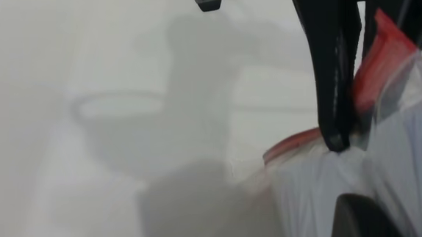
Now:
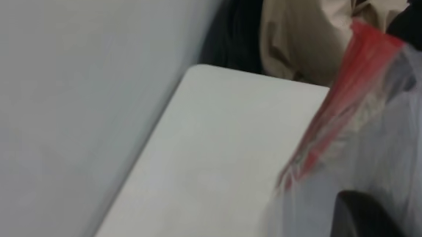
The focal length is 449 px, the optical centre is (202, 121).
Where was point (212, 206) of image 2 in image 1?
[77, 26]
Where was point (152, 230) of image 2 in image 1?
out of view
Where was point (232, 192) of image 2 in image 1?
[103, 10]
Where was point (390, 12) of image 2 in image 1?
out of view
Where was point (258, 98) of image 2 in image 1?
out of view
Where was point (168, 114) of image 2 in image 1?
out of view
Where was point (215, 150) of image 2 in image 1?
out of view
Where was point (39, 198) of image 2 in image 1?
out of view
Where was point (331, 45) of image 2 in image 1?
out of view
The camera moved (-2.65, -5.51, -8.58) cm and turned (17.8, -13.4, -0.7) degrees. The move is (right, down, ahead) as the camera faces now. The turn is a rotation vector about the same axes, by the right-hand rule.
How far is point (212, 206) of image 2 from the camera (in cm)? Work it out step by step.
Same point in image 1: (77, 26)
Lens distortion: small
Corrected for the turn = (77, 26) rotated by (-17.8, 13.4, 0.7) degrees = (187, 168)
Disparity in y = 168 - 206 = -38 px
Pixels from centre = 168 - 121 = 47 px
Depth = (focal length · move down - pixels from centre · move ahead) / disparity = (449 · (-5.51) - 47 · (-8.58)) / (-38) = (-2473.99 - (-403.26)) / (-38) = -2070.73 / (-38) = 54.5 cm
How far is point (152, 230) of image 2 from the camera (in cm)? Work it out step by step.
Same point in image 1: out of view, so can't triangulate
Depth ≈ 51.0 cm
